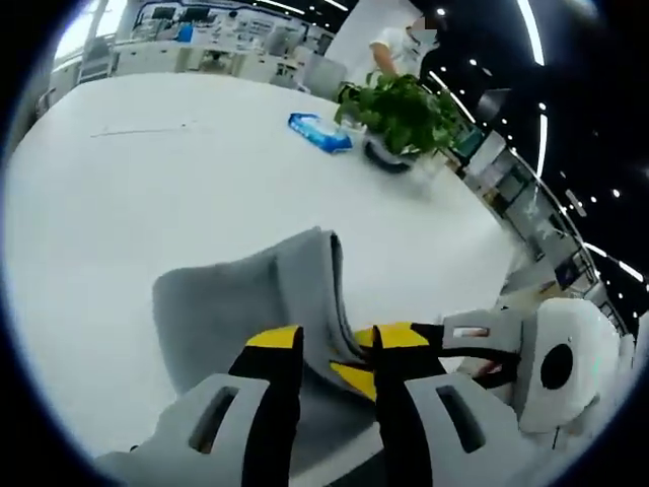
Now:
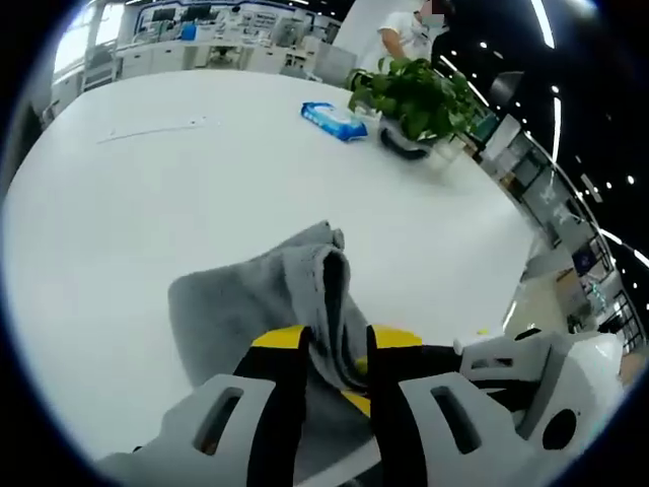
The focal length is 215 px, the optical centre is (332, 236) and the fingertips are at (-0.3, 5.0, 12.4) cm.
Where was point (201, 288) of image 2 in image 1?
[188, 286]
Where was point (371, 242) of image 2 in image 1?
[354, 251]
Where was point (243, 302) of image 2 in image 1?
[232, 302]
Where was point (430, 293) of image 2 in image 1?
[412, 301]
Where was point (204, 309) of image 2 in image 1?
[190, 308]
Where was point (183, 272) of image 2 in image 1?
[169, 268]
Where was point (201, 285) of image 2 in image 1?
[188, 282]
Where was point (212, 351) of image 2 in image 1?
[198, 351]
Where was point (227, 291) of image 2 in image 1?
[215, 290]
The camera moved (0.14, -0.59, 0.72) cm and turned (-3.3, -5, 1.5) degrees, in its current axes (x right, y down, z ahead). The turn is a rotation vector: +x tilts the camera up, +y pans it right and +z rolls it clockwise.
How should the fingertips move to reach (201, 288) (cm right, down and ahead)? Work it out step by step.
In image 1: (188, 286)
Lens distortion: too large to triangulate
Estimated depth ≈ 14.7 cm
Right of the camera ≈ -10.6 cm
Down from the camera ≈ 4.2 cm
Offset = (right, down, depth) - fingertips = (-10.6, 4.2, 14.7) - (-0.3, 5.0, 12.4) = (-10.3, -0.8, 2.3) cm
If I closed now, would that point be between the fingertips? no
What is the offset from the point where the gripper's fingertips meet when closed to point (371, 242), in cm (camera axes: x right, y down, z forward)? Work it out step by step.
In image 1: (354, 251)
Lens distortion: small
With the camera's turn undone = (354, 251) rotated by (3.3, 5, -1.5) degrees = (373, 238)
Parallax in y = 238 - 242 = -4 px, too small to triangulate
Estimated depth ≈ 30.4 cm
Right of the camera ≈ 5.6 cm
Down from the camera ≈ 1.0 cm
Offset = (right, down, depth) - fingertips = (5.6, 1.0, 30.4) - (-0.3, 5.0, 12.4) = (5.9, -4.0, 18.0) cm
If I closed now, would that point be between the fingertips? no
